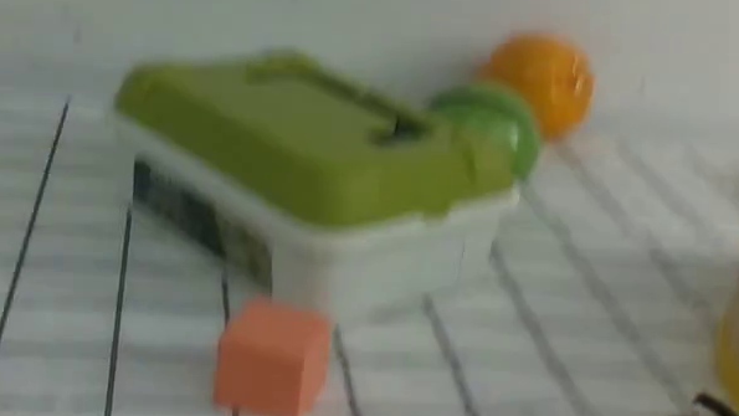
Taking 0.3 metres as the threshold, is the surface at column 689, row 379 beyond it from the camera? yes
How far is the surface at column 203, row 42 from where the picture was taken? A rough figure will do. 0.71 metres
Could you tell me how far apart the surface at column 252, row 16 and the surface at column 87, row 401 really are? A rough figure will do. 0.36 metres
So how far away from us is the surface at column 697, row 111 in this picture? A rough figure will do. 0.79 metres
For this image, determine the depth of the surface at column 87, row 401. A rough figure will do. 0.40 metres
